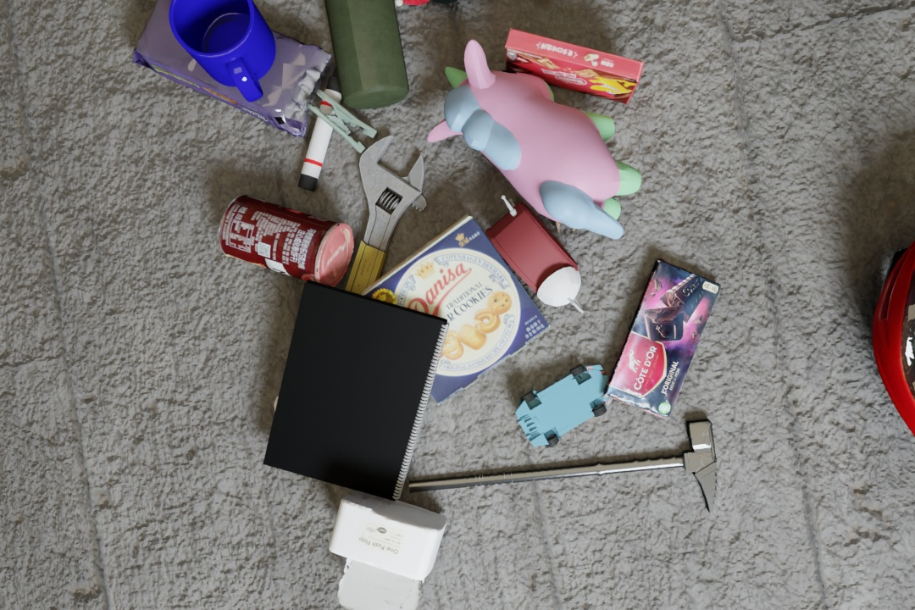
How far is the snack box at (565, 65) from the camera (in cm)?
78.0
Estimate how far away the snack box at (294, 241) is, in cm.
81.1
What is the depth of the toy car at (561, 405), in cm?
81.8
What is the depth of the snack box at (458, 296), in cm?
81.0
